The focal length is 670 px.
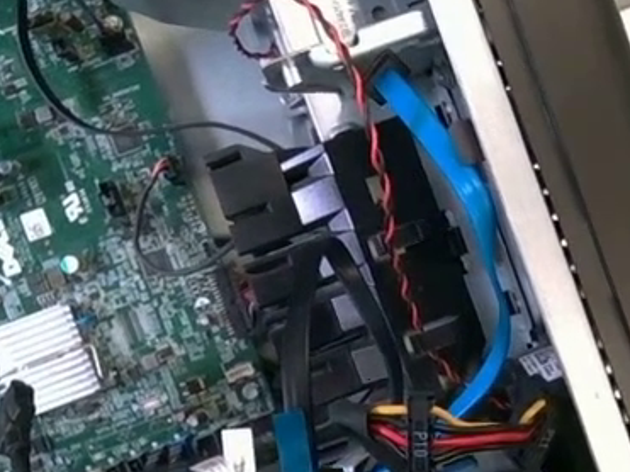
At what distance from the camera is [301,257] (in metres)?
0.242

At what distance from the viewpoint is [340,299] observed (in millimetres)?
238

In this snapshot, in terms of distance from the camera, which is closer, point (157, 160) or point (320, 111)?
point (320, 111)

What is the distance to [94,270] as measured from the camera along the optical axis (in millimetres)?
322

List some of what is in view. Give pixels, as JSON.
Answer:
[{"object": "red-black twisted wire", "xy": [374, 146]}, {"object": "blue data cable", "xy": [467, 194]}]

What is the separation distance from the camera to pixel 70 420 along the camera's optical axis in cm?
31.8

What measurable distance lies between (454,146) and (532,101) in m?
0.022

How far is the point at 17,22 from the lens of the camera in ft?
1.006

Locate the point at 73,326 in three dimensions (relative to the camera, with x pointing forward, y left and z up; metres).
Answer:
(0.314, 0.111, -0.042)

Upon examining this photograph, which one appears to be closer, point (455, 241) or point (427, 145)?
point (427, 145)

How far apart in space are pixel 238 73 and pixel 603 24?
19.7 cm

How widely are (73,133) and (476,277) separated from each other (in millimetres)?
205

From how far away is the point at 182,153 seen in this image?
326mm

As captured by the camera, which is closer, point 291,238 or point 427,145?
point 427,145

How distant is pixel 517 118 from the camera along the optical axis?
6.62 inches

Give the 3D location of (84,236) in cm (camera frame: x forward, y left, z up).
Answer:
(32.3, 10.7, -0.1)

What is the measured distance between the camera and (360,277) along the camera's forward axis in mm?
236

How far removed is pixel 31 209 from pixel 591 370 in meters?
0.265
